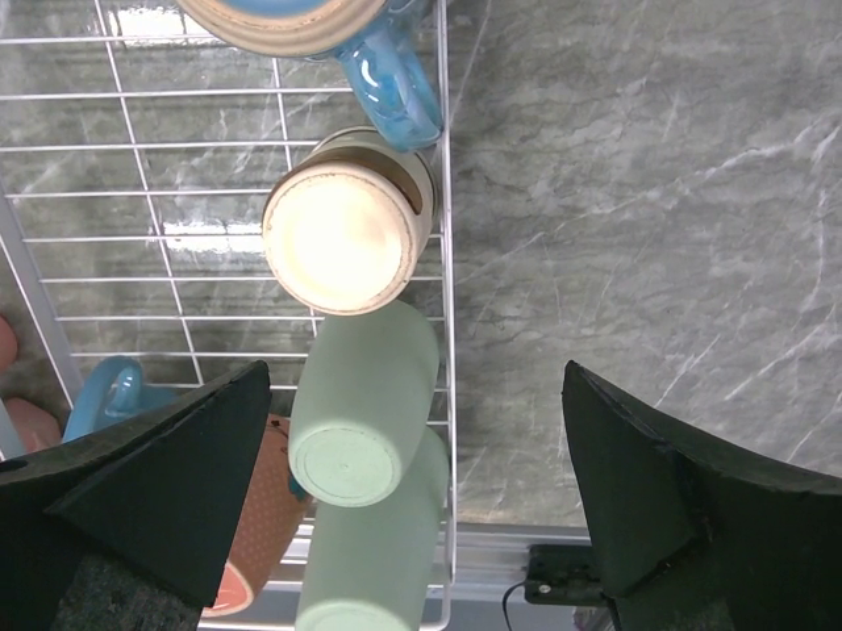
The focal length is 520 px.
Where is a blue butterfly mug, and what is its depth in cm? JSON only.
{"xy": [363, 33], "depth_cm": 15.8}
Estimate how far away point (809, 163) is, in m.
0.31
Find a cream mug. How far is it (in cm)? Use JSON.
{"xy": [349, 216], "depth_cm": 20.4}
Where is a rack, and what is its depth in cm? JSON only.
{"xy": [145, 312], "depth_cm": 37.6}
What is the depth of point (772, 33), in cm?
28.4
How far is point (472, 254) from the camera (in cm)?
34.6
